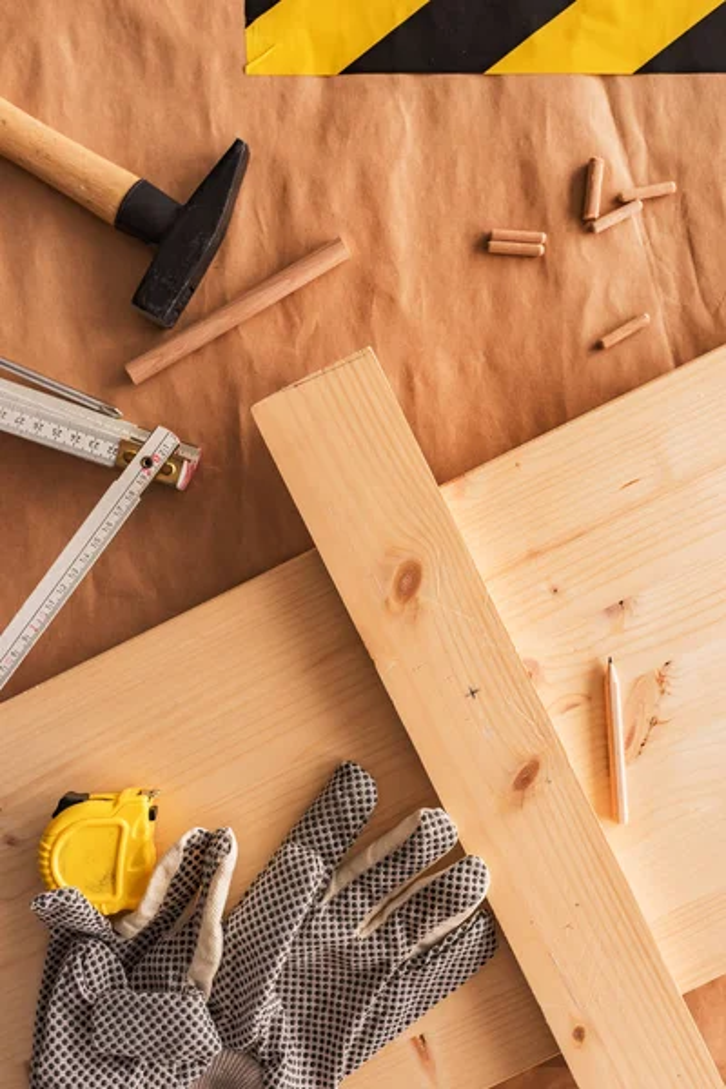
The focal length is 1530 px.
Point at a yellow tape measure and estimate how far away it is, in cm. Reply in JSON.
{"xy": [102, 846], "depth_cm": 76.9}
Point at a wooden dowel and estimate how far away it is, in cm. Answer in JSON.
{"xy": [238, 311], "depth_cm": 84.5}
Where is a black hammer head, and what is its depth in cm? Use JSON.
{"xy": [180, 235], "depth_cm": 83.2}
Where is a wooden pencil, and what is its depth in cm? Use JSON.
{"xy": [616, 745], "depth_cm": 78.7}
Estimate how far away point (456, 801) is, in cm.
76.8
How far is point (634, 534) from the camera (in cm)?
79.7
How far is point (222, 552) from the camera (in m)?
0.845
